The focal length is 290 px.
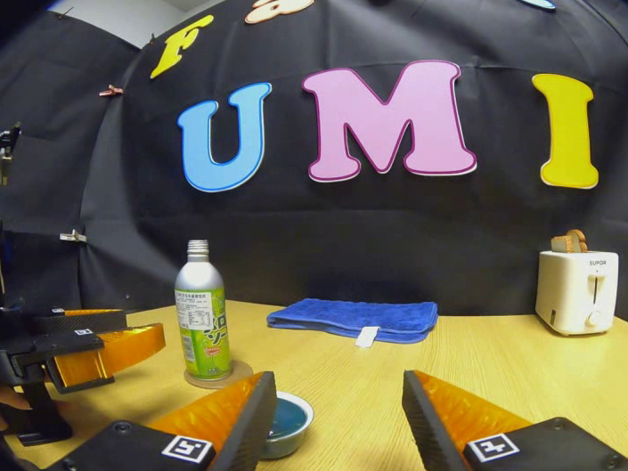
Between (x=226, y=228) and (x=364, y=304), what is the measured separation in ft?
1.471

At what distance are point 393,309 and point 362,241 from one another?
0.597 ft

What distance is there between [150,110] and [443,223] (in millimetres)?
1119

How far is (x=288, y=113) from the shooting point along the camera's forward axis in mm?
659

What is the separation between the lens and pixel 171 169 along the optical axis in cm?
86.1

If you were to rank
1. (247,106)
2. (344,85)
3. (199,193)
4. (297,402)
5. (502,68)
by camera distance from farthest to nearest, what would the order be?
1. (199,193)
2. (247,106)
3. (344,85)
4. (502,68)
5. (297,402)

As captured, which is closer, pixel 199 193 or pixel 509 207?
pixel 509 207

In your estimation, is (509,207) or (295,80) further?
(295,80)

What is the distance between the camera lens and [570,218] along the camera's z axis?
1.318ft

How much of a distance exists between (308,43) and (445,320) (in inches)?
33.74

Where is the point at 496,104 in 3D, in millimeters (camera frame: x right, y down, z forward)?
(362, -315, 440)

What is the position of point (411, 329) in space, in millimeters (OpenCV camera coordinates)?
(169, 186, 451)

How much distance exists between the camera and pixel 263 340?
1.629ft

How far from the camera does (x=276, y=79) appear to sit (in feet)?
2.166

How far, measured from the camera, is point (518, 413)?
6.55 inches

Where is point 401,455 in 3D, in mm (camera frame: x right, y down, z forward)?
(64, 197, 154)

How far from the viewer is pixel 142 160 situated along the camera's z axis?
935 mm

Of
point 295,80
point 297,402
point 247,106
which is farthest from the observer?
point 247,106

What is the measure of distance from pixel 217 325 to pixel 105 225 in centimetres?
104.1

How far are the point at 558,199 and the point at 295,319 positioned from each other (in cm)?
62.3

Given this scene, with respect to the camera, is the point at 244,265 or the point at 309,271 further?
the point at 244,265

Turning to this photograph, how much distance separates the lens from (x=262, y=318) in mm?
663

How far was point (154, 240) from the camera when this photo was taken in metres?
0.952
